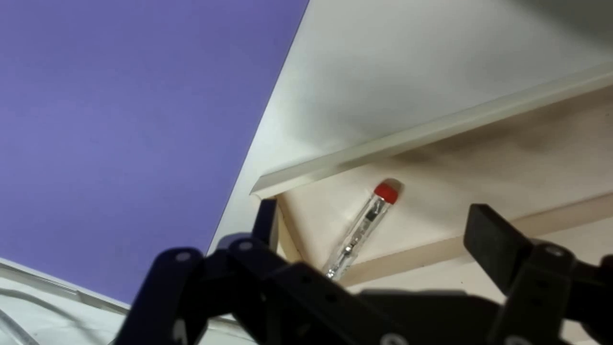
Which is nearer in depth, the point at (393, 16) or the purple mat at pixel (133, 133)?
point at (393, 16)
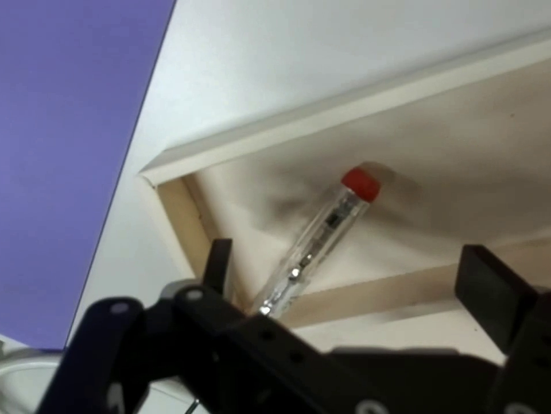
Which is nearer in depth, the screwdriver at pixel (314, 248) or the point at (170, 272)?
screwdriver at pixel (314, 248)
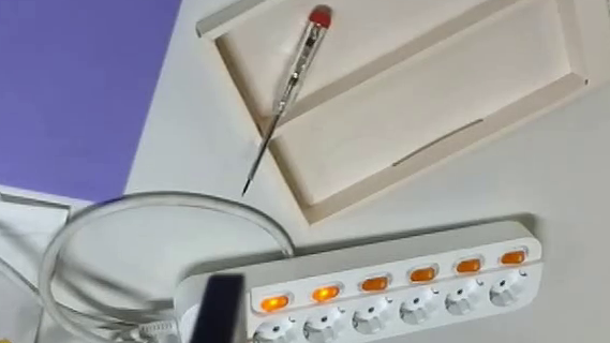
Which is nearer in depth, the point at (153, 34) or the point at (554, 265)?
point at (153, 34)
